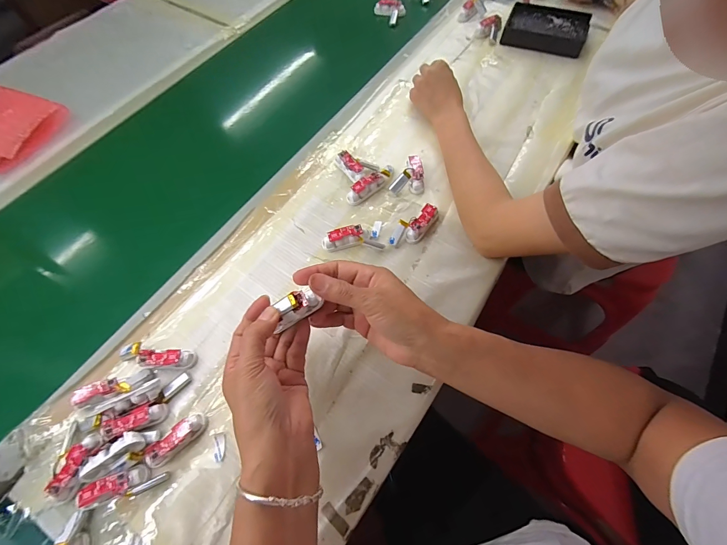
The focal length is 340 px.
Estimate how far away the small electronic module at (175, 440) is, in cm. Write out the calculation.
Edges: (145, 464), (205, 416)
True size ≈ 7.7 cm
Size in pixels = sqrt((205 - 145)^2 + (464 - 416)^2) = 77 px
Distance from the camera = focal length * true size / size in pixels = 340 * 7.7 / 77 = 34.0 cm
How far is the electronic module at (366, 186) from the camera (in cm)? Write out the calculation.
Edges: (347, 201), (392, 168)
True size ≈ 7.8 cm
Size in pixels = sqrt((392 - 347)^2 + (201 - 168)^2) = 56 px
Distance from the camera = focal length * true size / size in pixels = 340 * 7.8 / 56 = 47.4 cm
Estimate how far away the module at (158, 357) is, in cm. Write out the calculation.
Edges: (120, 351), (196, 363)
True size ≈ 8.5 cm
Size in pixels = sqrt((196 - 120)^2 + (363 - 351)^2) = 77 px
Distance from the camera = focal length * true size / size in pixels = 340 * 8.5 / 77 = 37.5 cm
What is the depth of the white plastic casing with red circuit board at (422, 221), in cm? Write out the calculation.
Edges: (435, 206), (406, 241)
True size ≈ 5.9 cm
Size in pixels = sqrt((435 - 406)^2 + (241 - 206)^2) = 45 px
Distance from the camera = focal length * true size / size in pixels = 340 * 5.9 / 45 = 44.6 cm
